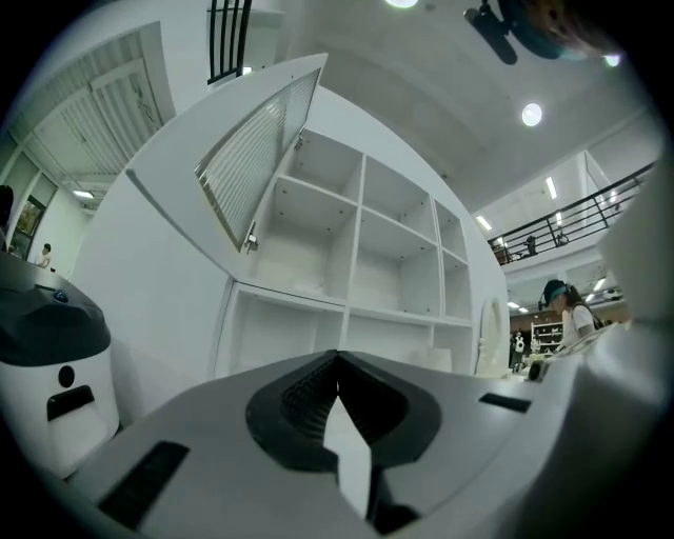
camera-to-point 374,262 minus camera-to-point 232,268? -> by 49.9 centimetres
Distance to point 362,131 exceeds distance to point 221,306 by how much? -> 83.1 centimetres.
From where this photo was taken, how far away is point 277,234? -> The depth is 62.0 centimetres.
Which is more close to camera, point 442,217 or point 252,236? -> Point 252,236.
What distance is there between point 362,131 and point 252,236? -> That's roughly 144.4 centimetres.
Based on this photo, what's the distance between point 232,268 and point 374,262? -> It's about 63.1 centimetres.
